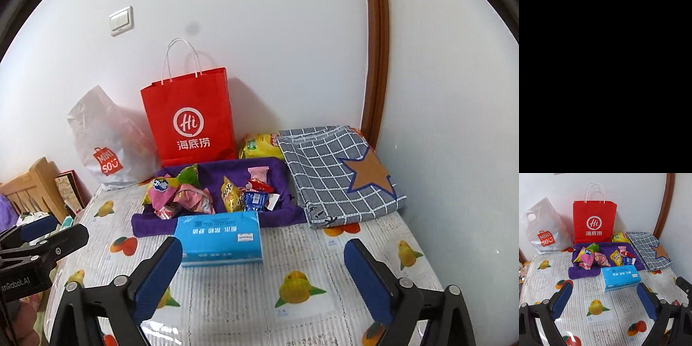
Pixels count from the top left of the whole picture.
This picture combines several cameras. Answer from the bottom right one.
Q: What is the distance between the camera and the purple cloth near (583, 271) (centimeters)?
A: 36.3
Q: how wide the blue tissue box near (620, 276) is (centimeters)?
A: 8.9
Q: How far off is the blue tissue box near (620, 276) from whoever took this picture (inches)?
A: 13.2
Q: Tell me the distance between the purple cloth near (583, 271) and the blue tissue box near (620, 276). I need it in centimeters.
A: 15.6
